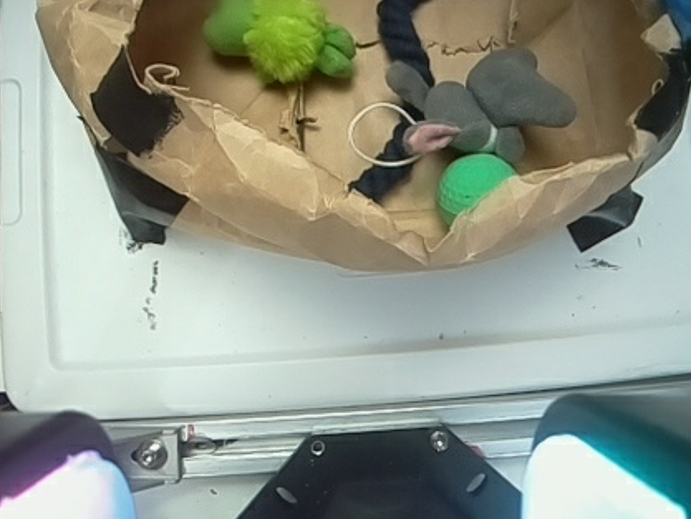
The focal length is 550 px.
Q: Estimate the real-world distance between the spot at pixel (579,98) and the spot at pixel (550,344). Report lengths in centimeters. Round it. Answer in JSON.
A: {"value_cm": 13}
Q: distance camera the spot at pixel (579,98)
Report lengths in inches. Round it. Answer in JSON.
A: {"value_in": 11}
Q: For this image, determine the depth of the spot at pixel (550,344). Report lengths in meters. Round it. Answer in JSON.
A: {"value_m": 0.29}
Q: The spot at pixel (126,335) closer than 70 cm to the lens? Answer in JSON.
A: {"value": true}
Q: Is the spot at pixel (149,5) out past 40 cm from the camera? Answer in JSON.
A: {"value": false}
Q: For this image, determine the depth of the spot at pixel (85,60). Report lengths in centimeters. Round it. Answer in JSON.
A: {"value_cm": 18}
